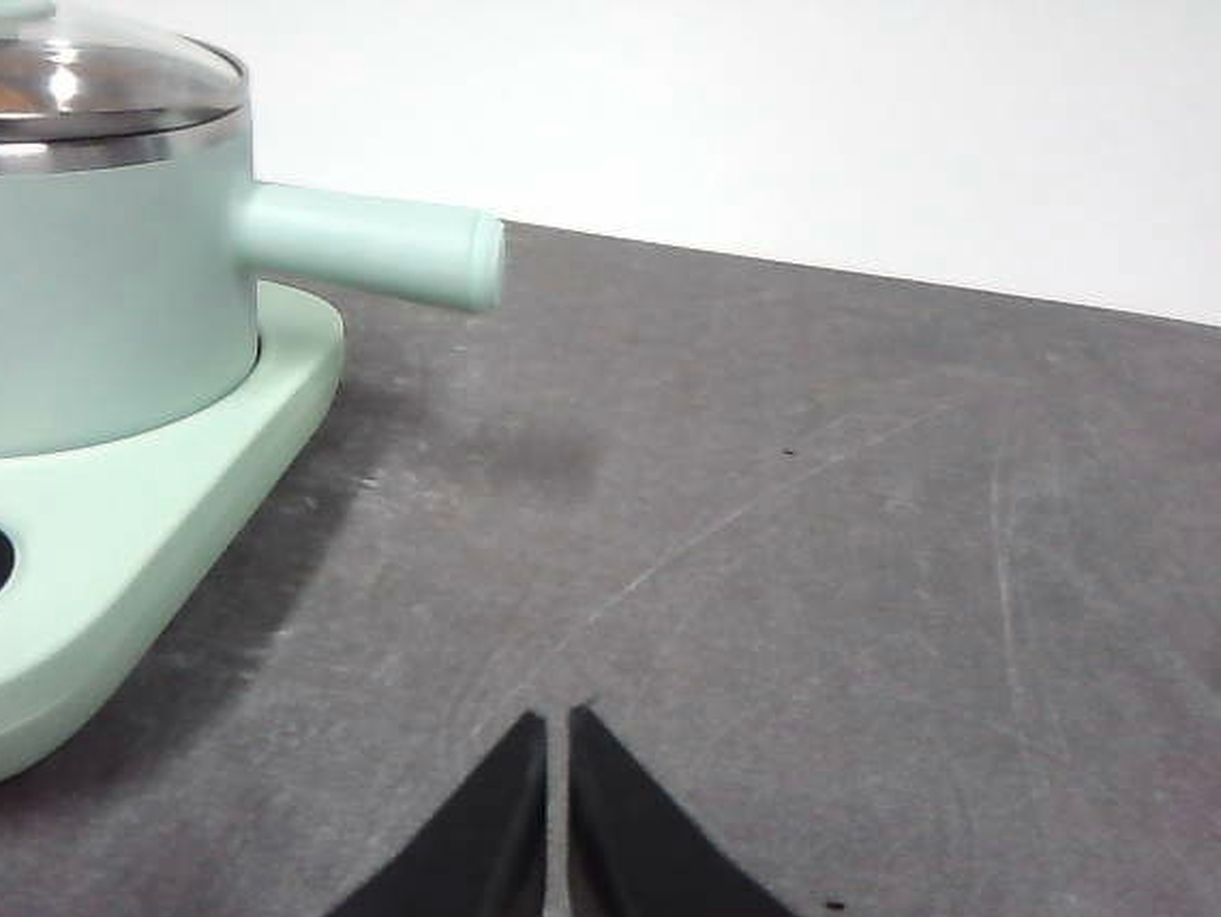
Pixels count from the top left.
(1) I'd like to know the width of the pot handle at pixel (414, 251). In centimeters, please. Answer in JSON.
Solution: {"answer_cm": 2.7}
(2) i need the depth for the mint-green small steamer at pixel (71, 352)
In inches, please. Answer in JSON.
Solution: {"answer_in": 10.6}
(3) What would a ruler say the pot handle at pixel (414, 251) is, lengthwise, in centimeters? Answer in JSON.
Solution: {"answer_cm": 8.1}
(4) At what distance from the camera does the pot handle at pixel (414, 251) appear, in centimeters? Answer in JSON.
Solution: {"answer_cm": 29.2}
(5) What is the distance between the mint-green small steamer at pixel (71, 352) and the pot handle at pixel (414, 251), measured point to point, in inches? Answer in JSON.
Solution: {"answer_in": 3.9}
